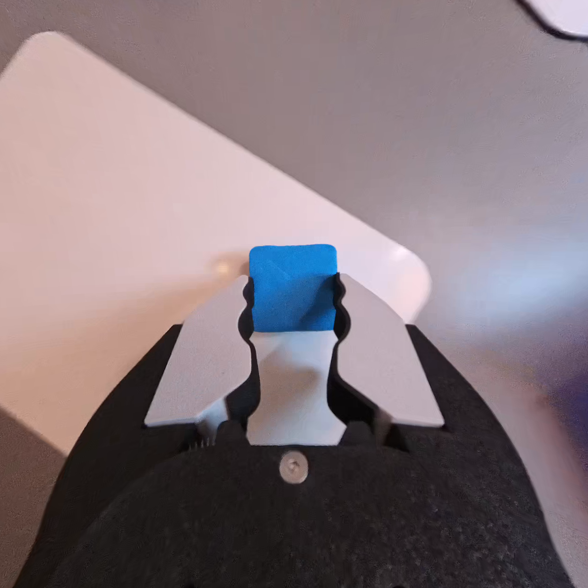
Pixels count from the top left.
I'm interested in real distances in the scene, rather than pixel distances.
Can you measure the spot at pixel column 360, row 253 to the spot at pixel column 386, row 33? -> 6.1 inches
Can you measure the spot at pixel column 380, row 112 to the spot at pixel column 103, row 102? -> 7.5 inches
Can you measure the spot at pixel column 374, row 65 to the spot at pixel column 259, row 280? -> 6.7 inches
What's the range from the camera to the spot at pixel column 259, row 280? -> 5.4 inches
